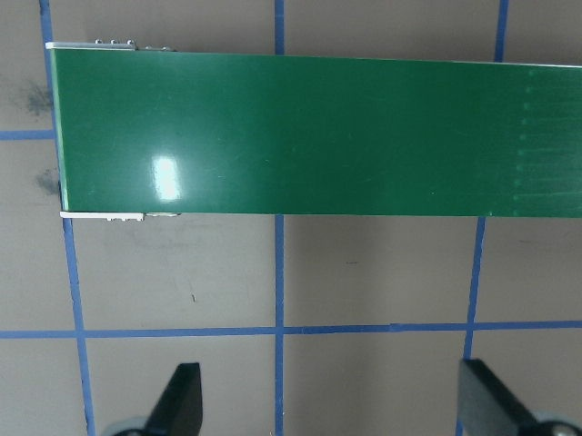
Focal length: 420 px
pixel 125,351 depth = 0.517 m.
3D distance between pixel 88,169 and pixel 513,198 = 0.423 m.
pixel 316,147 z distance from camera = 0.410 m.
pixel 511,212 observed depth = 0.433 m.
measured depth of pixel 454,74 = 0.403 m.
